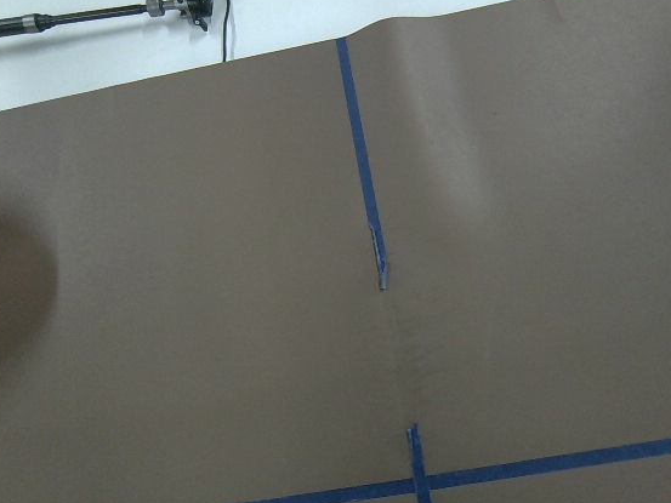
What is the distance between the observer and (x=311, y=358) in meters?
0.441

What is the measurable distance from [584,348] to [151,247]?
0.362m

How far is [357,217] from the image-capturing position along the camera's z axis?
18.68 inches

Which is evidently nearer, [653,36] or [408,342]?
[408,342]

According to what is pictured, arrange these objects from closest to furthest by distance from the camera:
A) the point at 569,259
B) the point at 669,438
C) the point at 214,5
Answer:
the point at 669,438 < the point at 569,259 < the point at 214,5

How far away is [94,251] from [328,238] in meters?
0.210

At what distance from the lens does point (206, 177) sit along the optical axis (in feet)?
1.679

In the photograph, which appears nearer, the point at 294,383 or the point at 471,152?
the point at 294,383

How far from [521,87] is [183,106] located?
31.1cm

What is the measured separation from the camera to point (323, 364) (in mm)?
438

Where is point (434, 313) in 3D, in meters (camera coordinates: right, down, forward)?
(0.077, 0.048, 0.436)

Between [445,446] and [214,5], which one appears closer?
[445,446]

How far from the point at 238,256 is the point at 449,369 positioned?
19.7 cm

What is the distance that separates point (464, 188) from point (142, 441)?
326 millimetres

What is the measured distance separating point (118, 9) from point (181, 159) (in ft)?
1.011

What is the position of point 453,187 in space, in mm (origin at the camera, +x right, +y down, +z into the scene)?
(98, -54, 469)

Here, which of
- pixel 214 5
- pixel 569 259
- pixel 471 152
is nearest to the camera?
pixel 569 259

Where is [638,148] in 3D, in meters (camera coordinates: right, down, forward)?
(0.247, -0.084, 0.453)

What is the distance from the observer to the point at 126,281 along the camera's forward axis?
49.0cm

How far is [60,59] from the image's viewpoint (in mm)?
713

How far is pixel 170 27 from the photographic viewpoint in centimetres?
70.0

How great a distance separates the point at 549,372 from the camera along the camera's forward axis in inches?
16.04

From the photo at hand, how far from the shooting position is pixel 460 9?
63.2cm
